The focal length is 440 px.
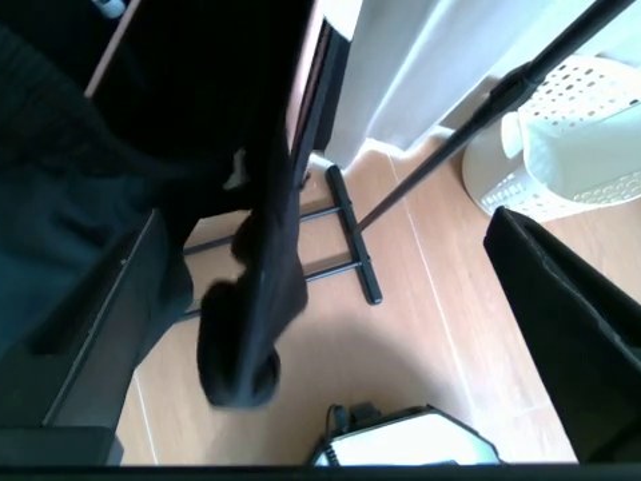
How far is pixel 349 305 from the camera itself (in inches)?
47.62

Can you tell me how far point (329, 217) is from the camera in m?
1.256

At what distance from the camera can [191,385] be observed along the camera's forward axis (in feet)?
3.636

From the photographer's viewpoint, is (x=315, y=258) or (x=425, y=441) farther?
(x=315, y=258)

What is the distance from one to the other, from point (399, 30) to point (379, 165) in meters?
0.669

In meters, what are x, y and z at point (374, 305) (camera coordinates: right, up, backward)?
(0.147, -0.181, -1.220)

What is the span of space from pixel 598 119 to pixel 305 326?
96.7cm

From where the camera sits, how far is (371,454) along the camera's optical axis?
2.953 ft

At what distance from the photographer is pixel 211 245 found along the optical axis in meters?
1.188

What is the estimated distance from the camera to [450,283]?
4.147 ft

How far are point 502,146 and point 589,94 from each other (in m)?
0.292

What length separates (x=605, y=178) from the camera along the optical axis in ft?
3.881

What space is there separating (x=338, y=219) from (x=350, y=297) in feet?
0.736

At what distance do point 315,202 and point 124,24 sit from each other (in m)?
1.054

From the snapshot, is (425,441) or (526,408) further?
(526,408)

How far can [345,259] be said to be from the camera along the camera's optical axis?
1.235 m

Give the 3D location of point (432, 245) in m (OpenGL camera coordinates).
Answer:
(0.320, -0.014, -1.280)

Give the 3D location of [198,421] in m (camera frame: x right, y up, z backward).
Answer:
(-0.315, -0.464, -1.087)

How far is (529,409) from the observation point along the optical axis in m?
1.224

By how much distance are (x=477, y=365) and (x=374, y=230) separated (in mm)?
473

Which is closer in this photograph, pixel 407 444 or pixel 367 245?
pixel 407 444
